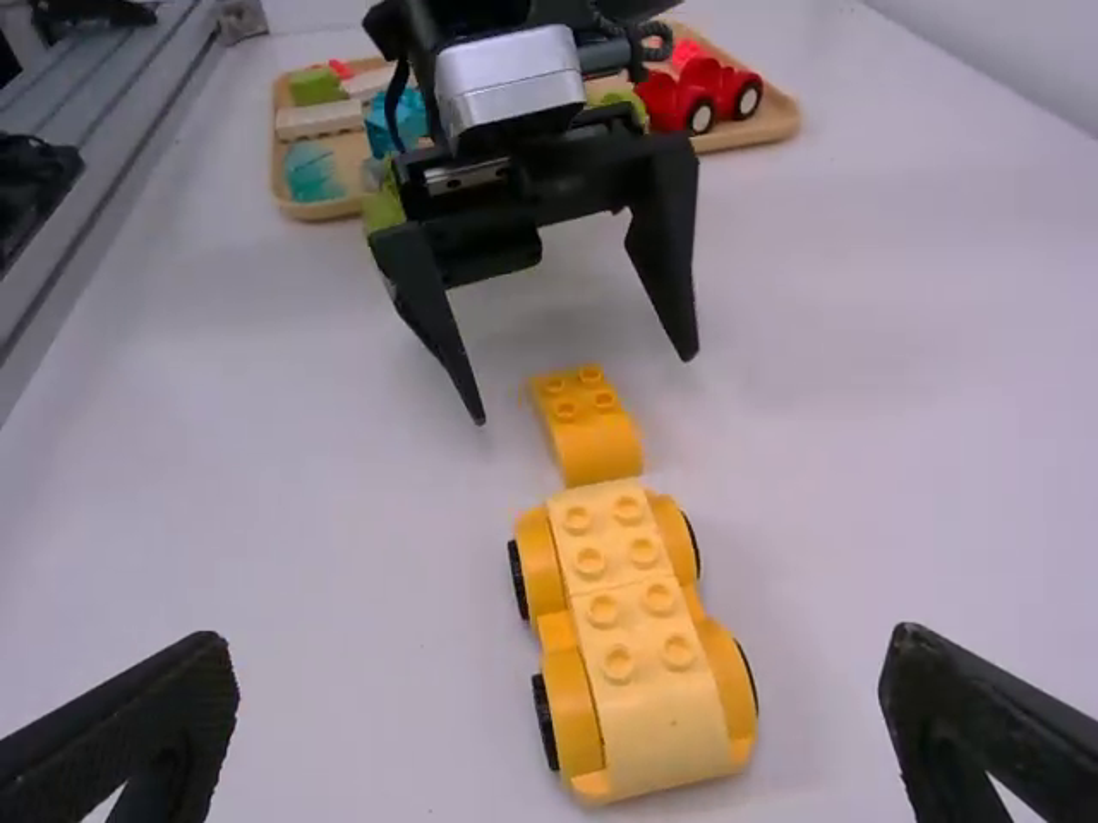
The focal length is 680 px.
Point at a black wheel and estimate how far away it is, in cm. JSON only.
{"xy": [542, 712], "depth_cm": 18.5}
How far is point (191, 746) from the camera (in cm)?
8.4
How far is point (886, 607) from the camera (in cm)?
22.8
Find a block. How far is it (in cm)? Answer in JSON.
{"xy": [592, 436], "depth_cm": 26.0}
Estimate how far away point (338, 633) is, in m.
0.231
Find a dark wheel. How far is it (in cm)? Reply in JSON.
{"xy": [748, 98], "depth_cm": 49.2}
